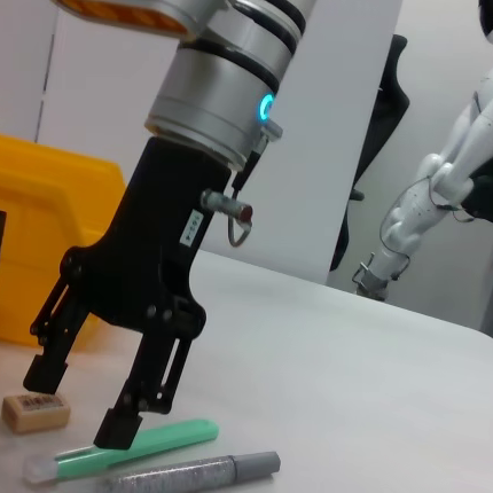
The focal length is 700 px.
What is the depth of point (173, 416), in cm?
43.8
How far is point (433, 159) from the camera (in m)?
1.995
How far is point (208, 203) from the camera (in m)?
0.346
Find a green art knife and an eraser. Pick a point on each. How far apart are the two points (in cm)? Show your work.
Green art knife: at (141, 447), depth ≈ 37.8 cm
Eraser: at (34, 413), depth ≈ 38.5 cm
Difference in the image plane ≈ 6.1 cm
Depth difference = 38.5 − 37.8 = 0.7 cm
Straight-line distance = √(difference in the image plane² + depth difference²) = √(6.1² + 0.7²) = 6.1 cm
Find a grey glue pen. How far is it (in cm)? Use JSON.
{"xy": [192, 472], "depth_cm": 36.7}
